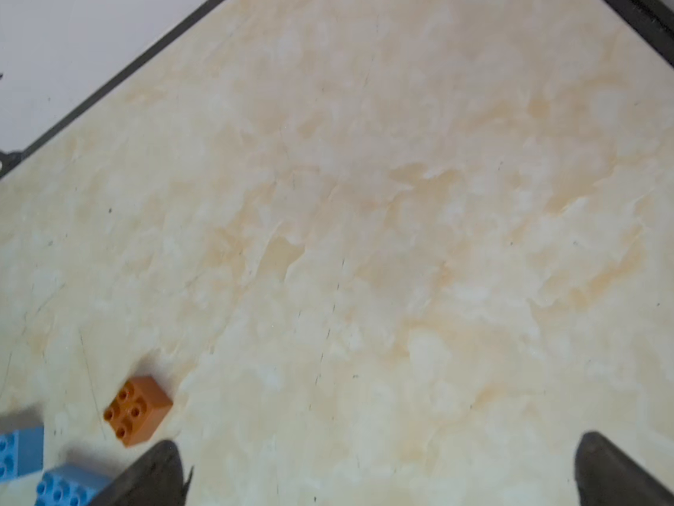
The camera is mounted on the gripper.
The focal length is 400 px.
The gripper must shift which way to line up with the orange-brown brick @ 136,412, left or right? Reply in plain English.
The answer is left.
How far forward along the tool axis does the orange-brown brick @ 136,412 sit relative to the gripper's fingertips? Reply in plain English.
Estimated 13.4 cm.
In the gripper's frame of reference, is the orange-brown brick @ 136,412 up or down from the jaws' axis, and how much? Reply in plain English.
You'd move 14.3 cm down.
